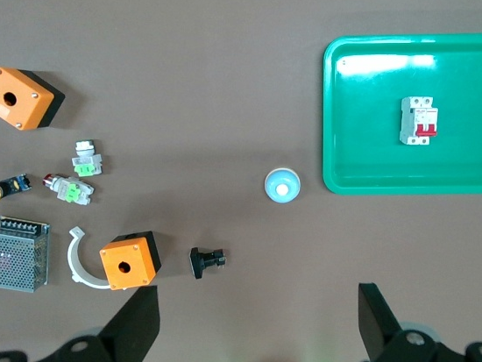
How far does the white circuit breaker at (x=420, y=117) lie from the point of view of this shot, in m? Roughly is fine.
0.53m.
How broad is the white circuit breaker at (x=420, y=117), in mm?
Something like 59mm.
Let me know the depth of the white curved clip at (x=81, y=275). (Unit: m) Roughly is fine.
Estimated at 0.65m.
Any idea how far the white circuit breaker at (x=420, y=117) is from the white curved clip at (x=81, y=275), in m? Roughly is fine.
I get 0.68m.
